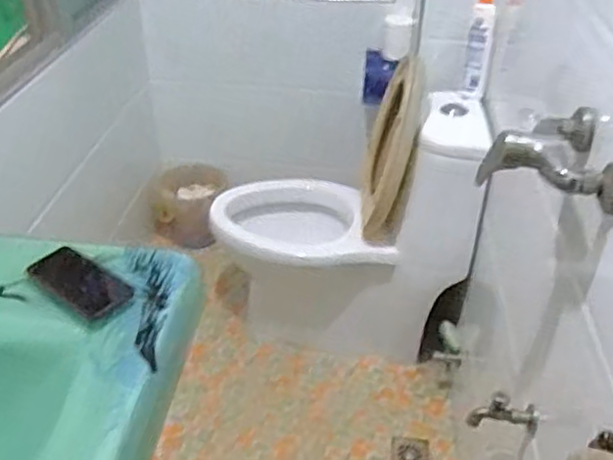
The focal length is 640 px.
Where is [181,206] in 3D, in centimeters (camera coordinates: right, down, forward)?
(-43.5, -8.4, 223.0)

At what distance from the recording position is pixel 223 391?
1.81m

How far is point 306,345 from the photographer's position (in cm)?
205.6

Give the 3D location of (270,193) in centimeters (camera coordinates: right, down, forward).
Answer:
(-10.1, -10.4, 180.9)

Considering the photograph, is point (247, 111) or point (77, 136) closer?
point (77, 136)

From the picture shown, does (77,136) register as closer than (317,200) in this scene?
No

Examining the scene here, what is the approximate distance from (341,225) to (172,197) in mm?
679

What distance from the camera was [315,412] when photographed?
1.75 meters

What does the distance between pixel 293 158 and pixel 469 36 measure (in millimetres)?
978

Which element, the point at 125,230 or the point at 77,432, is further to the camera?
the point at 125,230

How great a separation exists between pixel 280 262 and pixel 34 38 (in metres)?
0.90

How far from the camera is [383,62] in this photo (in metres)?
2.01

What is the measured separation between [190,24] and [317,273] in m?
0.97

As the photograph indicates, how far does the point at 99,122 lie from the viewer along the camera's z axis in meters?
2.14

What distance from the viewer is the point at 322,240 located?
1.87 metres

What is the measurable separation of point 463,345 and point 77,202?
47.83 inches

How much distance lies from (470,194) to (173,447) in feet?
3.26

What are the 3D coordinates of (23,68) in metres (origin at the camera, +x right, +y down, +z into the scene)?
(-0.659, -0.378, 1.492)

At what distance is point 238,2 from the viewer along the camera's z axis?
7.169ft

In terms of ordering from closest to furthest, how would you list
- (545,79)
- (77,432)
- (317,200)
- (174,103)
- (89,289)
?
(77,432) < (89,289) < (545,79) < (317,200) < (174,103)

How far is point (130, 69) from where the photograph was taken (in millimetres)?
2159

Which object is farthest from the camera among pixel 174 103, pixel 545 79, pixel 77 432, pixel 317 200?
pixel 174 103

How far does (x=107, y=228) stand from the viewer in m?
2.08
